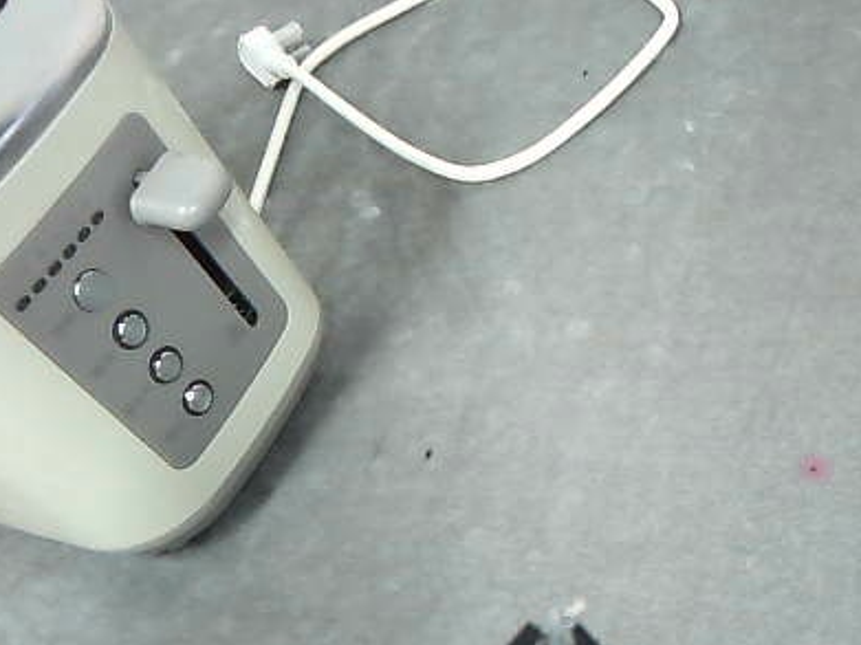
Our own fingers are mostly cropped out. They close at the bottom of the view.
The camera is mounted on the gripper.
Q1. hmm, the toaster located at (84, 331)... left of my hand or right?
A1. left

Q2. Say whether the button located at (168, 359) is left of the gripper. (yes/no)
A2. yes

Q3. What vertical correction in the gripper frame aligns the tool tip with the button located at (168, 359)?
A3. down by 0.028 metres

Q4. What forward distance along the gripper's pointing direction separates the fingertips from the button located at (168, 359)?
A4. 0.235 metres

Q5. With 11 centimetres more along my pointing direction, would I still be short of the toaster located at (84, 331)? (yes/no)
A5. yes

